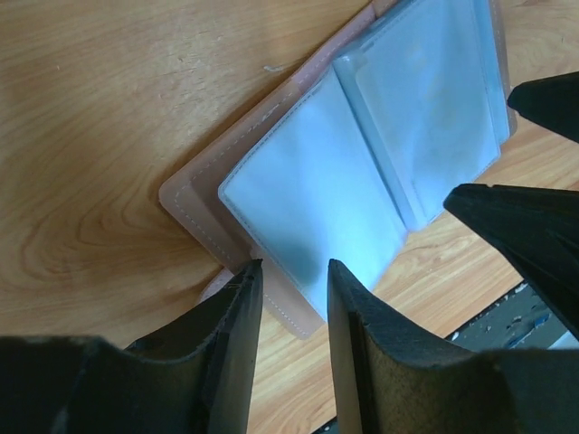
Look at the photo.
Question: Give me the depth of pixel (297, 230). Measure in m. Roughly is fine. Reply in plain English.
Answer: The distance between the lens and pixel (297, 230) is 0.14 m.

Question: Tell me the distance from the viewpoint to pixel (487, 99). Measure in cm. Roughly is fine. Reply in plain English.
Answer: In camera coordinates, pixel (487, 99) has a depth of 18 cm.

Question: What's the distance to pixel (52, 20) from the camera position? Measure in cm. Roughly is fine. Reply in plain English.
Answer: From the viewpoint of this photo, pixel (52, 20) is 10 cm away.

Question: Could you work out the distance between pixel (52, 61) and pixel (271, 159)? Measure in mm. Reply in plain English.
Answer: A string stretched from pixel (52, 61) to pixel (271, 159) would measure 65 mm.

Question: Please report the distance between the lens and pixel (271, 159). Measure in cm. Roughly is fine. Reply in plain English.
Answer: Pixel (271, 159) sits 13 cm from the camera.

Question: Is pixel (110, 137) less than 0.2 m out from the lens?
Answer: yes

